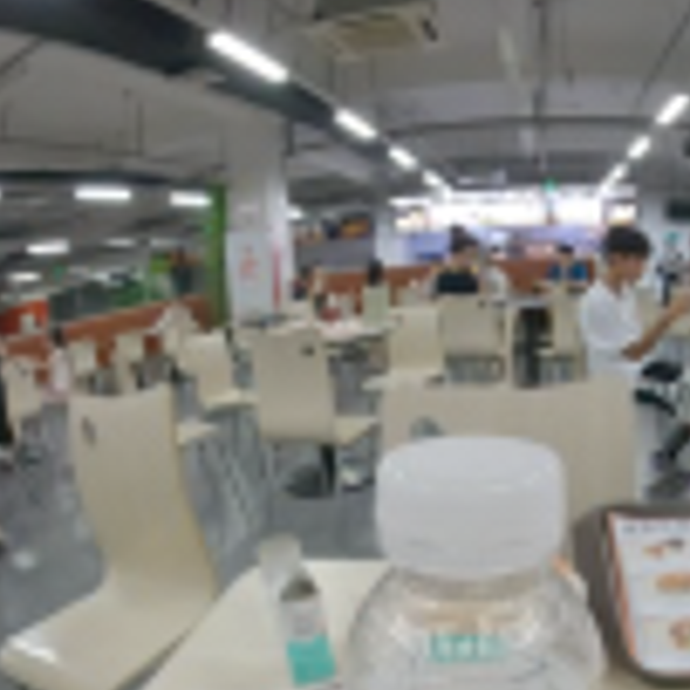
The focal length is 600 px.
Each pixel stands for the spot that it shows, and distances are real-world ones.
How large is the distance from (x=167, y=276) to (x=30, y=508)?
17.006ft

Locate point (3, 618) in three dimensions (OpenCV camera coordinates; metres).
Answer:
(-1.565, 1.020, 2.073)

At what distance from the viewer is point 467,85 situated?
655.9 centimetres

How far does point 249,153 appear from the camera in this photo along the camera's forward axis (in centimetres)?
771.2

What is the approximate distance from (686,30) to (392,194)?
176.58 inches

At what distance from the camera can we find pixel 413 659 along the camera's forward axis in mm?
86

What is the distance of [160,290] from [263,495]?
219.02 inches

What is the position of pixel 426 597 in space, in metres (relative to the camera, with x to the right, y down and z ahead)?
(0.013, 0.041, 0.091)

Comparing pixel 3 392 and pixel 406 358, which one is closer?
pixel 3 392

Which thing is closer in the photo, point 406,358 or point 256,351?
point 256,351

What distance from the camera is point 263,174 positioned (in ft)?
25.38

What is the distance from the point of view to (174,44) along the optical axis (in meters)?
3.83

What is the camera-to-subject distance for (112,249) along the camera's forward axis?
814.4 centimetres

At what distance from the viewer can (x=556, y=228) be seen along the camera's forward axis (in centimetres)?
735.5

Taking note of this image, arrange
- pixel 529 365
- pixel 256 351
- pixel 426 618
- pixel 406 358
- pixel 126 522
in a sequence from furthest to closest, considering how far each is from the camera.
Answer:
pixel 529 365
pixel 406 358
pixel 256 351
pixel 126 522
pixel 426 618

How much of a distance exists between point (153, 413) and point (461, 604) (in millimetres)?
1103

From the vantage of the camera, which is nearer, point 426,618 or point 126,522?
point 426,618

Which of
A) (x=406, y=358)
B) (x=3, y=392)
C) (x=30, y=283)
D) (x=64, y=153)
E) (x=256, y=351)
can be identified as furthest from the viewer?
(x=30, y=283)

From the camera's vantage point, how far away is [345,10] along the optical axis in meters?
3.85

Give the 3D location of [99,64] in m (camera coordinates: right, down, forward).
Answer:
(-2.432, -2.753, 4.745)

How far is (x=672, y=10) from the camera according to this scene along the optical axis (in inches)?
166.88

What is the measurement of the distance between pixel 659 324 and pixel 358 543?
162.5cm

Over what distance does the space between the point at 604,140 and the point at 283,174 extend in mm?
4245
